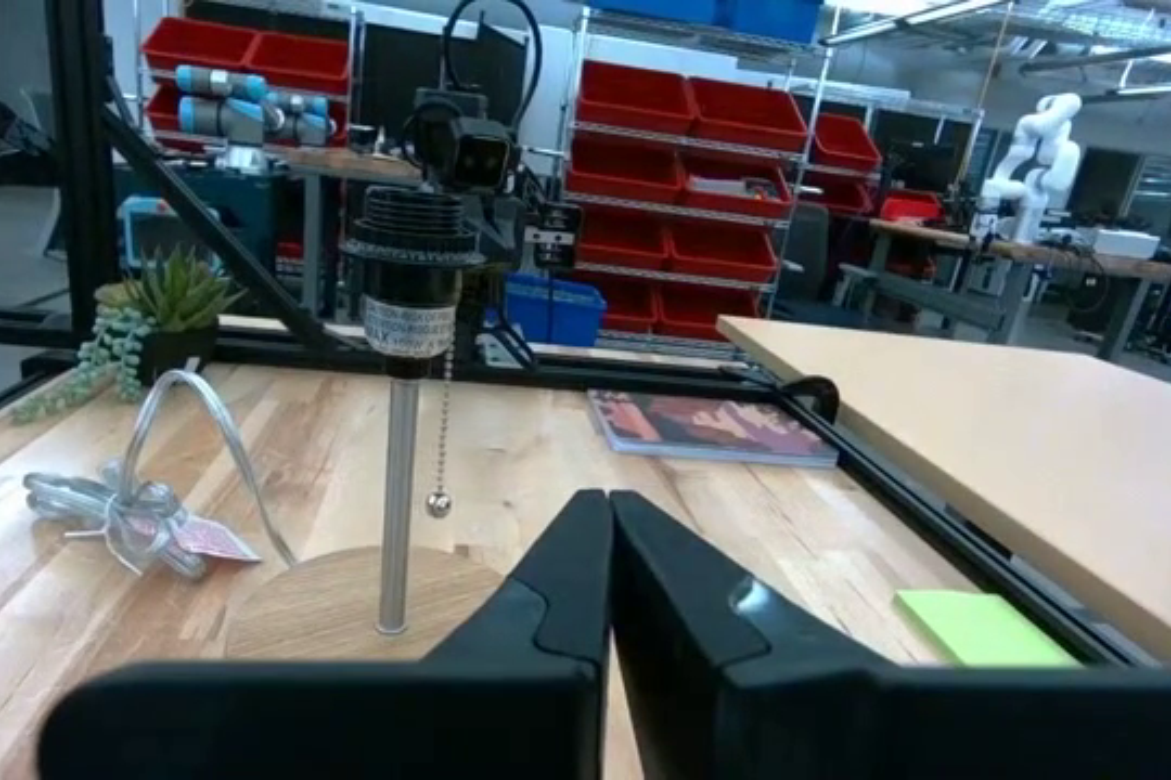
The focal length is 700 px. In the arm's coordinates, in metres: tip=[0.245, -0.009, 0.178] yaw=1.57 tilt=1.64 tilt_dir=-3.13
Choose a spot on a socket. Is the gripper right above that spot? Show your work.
Socket: pixel (413, 258)
Where the gripper would land: below the image
Error right in the image ≈ -0.059 m
Error up in the image ≈ 0.152 m
Image right, in the arm's axes = (cos(yaw), sin(yaw)) = (cos(1.57), sin(1.57)) = (0.001, 1.000)
Image up, in the arm's axes = (-sin(yaw), cos(yaw)) = (-1.000, 0.001)
Move = error right × image right + error up × image up = -0.059 × (0.001, 1.000) + 0.152 × (-1.000, 0.001) = (-0.152, -0.059) m
Goal = tip + move = (0.245, -0.009) + (-0.152, -0.059) = (0.093, -0.068) m
Distance to move = √((-0.152)² + (-0.059)²) = 0.163 m
Lined up (within 0.02 m)? 0.163 ≥ 0.02, so no
